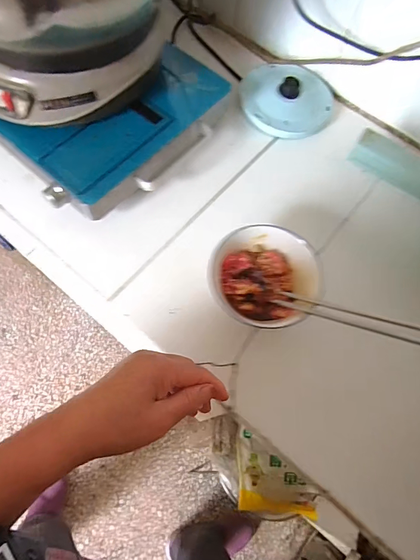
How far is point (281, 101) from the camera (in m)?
0.556
